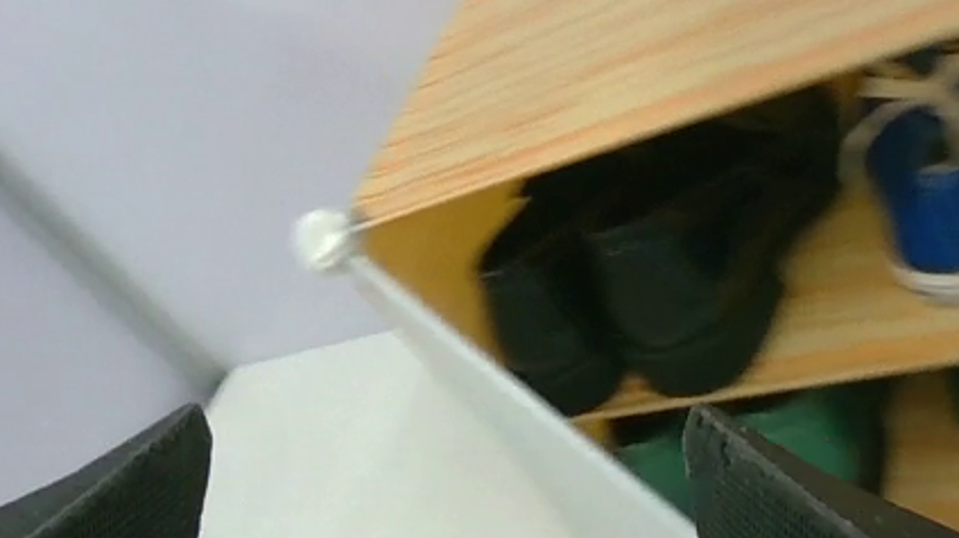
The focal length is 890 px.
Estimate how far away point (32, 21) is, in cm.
81.2
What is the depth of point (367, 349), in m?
0.981
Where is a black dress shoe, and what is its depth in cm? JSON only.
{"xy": [688, 247], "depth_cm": 42.4}
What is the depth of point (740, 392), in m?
0.450
